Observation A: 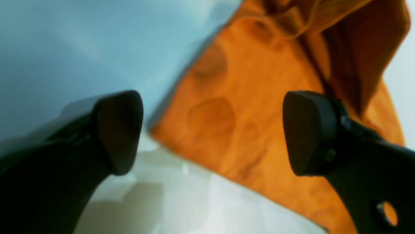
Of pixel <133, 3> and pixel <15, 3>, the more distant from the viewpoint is pixel <133, 3>.
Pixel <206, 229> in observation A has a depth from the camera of 12.9 cm.
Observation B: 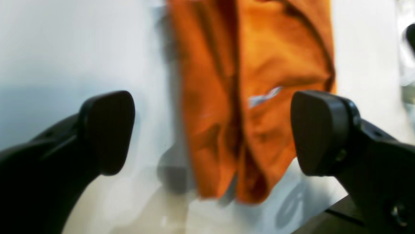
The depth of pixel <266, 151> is 16.3 cm.
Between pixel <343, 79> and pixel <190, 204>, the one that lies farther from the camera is pixel <343, 79>.
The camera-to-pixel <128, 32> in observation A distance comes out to 11.4 cm.
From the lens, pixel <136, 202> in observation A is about 11.4 cm away.
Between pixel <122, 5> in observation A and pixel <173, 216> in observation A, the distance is 12.7 cm.
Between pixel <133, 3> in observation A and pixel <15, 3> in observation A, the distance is 5.3 cm.
